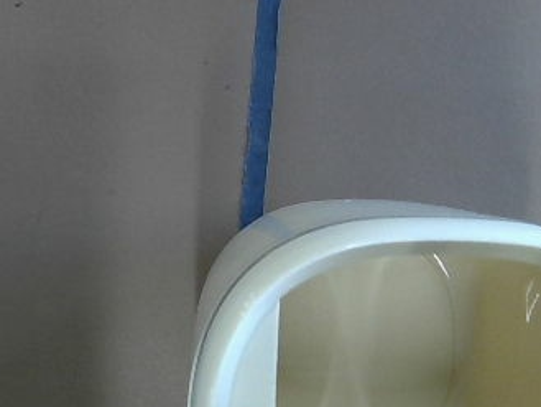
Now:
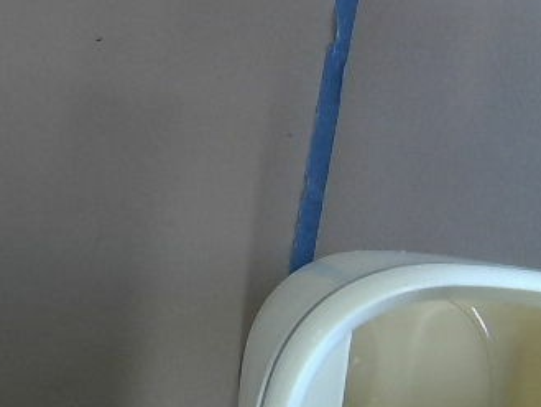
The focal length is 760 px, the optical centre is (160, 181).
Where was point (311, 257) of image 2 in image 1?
[260, 212]
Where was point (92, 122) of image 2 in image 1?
[20, 93]
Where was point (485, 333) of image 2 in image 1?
[445, 273]
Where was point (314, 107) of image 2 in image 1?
[251, 56]
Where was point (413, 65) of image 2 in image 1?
[350, 1]
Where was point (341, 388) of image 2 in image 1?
[274, 359]
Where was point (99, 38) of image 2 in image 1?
[18, 3]
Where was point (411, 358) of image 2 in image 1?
[371, 305]
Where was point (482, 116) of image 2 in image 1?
[426, 48]
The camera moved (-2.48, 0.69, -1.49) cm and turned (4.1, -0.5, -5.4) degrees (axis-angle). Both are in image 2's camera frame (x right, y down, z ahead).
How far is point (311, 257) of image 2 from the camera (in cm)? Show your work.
In image 1: (260, 212)
Lens distortion: small
With the camera's turn undone = (260, 212) rotated by (-4.1, 0.5, 5.4) degrees = (261, 276)
Shift in x = 261 - 311 = -50 px
Pixels from centre = 261 - 160 = 101 px
Depth = (focal length * move right - pixels from centre * move ahead) / shift = (760 * (-2.48) - 101 * (-1.49)) / (-50) = (-1884.8 - (-150.49)) / (-50) = -1734.31 / (-50) = 34.7 cm
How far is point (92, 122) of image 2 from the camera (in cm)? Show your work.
In image 1: (20, 93)
Lens distortion: small
With the camera's turn undone = (20, 93) rotated by (-4.1, 0.5, 5.4) degrees = (34, 135)
Shift in x = 34 - 92 = -58 px
Pixels from centre = 34 - 160 = -126 px
Depth = (focal length * move right - pixels from centre * move ahead) / shift = (760 * (-2.48) - (-126) * (-1.49)) / (-58) = (-1884.8 - 187.74) / (-58) = -2072.54 / (-58) = 35.7 cm
